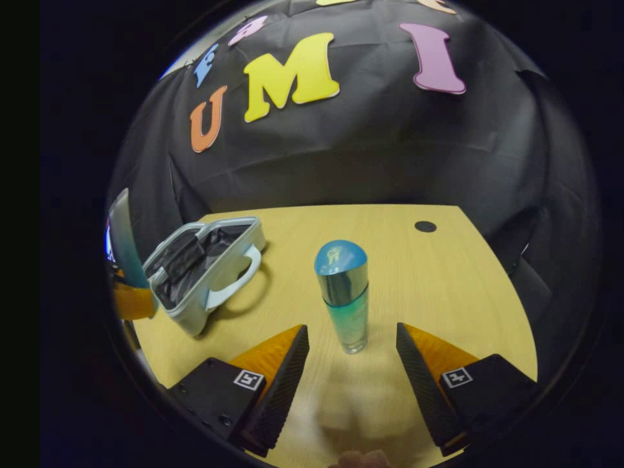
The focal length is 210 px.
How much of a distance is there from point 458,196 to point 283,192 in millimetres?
596

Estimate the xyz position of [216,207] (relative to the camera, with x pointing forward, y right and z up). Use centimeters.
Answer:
(85.5, -41.5, 13.9)

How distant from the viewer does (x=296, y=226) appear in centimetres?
57.0

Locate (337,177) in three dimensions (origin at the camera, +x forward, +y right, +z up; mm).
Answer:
(665, 75, 207)

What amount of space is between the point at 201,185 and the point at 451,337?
959 millimetres

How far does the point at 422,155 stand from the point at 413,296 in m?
0.493

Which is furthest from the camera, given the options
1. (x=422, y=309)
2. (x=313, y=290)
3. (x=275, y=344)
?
(x=313, y=290)

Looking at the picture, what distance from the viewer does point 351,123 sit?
1.823ft

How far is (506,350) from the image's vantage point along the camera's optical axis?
0.455 feet

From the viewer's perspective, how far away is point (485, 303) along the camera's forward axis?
0.717 feet

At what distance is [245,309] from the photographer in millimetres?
321

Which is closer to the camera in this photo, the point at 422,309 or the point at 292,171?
the point at 422,309

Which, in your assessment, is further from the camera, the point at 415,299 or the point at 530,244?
the point at 530,244

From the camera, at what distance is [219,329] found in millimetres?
287

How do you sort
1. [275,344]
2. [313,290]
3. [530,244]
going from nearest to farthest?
[275,344] < [313,290] < [530,244]

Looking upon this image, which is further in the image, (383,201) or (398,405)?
(383,201)

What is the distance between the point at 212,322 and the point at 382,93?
745 mm

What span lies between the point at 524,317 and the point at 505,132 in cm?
62.5

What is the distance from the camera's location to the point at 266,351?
4.11 inches

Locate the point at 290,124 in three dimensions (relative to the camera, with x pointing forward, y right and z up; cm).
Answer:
(61.2, -8.6, 40.4)

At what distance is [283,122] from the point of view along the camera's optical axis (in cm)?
61.2

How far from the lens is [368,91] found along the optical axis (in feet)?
1.580

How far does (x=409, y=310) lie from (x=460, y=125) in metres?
0.607
